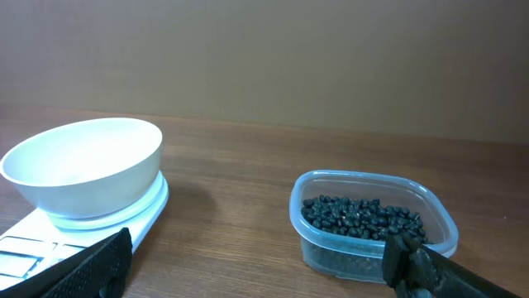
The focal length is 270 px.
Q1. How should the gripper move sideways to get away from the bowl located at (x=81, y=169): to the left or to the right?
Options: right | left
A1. right

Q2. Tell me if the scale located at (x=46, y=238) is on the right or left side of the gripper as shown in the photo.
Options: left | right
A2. left

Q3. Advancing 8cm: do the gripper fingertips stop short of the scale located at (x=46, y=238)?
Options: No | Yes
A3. Yes

